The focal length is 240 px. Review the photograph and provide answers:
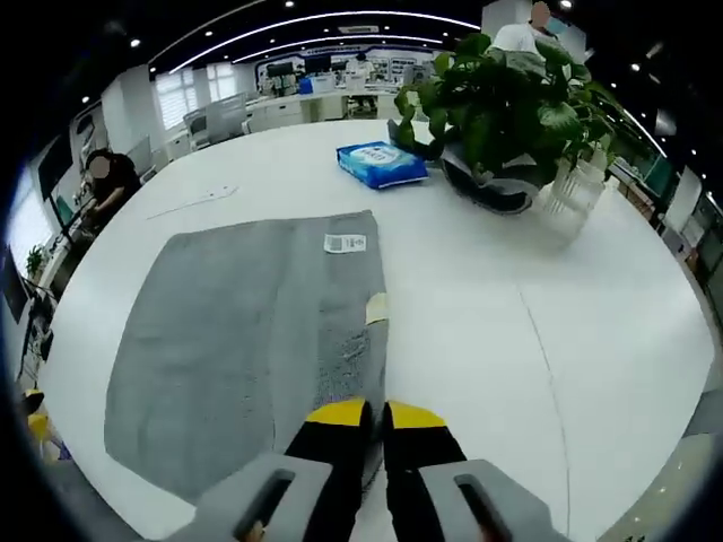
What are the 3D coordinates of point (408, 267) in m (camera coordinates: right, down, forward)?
(0.038, -0.026, 0.256)

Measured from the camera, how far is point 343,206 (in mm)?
333

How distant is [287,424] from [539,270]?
0.32m

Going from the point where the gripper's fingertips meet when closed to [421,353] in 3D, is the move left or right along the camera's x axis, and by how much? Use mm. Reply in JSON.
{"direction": "right", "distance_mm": 29}

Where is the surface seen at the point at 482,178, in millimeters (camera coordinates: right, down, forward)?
(156, -160, 288)

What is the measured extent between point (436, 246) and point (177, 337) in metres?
0.32

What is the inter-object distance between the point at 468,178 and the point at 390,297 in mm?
252

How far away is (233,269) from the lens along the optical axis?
0.25m

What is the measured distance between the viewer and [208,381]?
162 mm

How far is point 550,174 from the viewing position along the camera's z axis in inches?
9.87

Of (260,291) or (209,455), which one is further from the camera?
(260,291)

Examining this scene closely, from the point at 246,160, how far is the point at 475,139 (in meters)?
0.57

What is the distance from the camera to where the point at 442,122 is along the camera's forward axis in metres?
0.28

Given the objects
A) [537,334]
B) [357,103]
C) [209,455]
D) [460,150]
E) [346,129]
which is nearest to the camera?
[209,455]

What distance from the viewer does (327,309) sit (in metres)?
0.21

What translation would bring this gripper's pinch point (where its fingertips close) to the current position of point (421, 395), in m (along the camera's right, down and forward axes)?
(0.026, 0.026, 0.043)

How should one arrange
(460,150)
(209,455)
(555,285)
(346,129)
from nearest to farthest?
(209,455)
(555,285)
(460,150)
(346,129)

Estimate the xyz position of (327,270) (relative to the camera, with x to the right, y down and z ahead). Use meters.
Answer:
(-0.048, -0.022, 0.241)

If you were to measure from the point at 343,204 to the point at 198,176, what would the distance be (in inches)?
20.91

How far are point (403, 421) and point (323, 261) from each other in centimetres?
19.8

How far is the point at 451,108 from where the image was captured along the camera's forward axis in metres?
0.26

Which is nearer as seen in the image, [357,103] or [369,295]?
[369,295]

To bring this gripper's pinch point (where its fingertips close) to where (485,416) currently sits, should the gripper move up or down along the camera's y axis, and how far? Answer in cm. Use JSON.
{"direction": "down", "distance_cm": 4.4}

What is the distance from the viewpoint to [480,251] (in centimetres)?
27.4

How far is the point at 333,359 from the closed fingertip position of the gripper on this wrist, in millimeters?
65

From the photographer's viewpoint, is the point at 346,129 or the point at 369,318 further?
the point at 346,129

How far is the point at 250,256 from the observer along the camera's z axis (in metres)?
0.26
